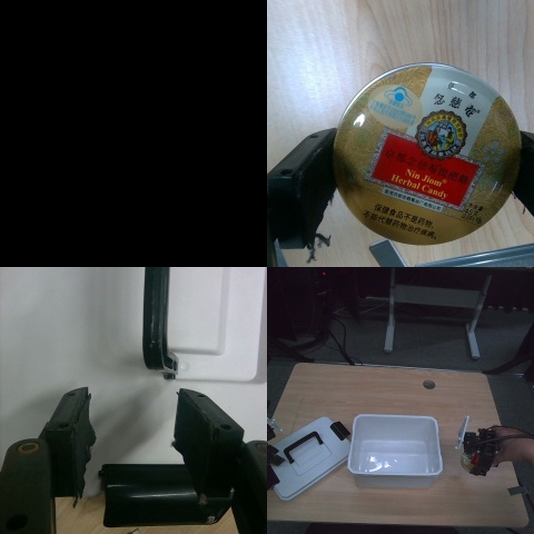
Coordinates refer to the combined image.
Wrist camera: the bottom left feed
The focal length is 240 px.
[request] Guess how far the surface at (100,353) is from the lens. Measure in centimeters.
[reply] 12.3 centimeters
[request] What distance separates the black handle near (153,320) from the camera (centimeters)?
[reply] 8.4 centimeters
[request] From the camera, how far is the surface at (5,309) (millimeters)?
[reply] 112 millimeters
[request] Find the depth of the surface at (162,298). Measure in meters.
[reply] 0.085 meters
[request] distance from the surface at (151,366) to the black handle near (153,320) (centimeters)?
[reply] 1.6 centimeters
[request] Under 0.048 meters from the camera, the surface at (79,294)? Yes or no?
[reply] no
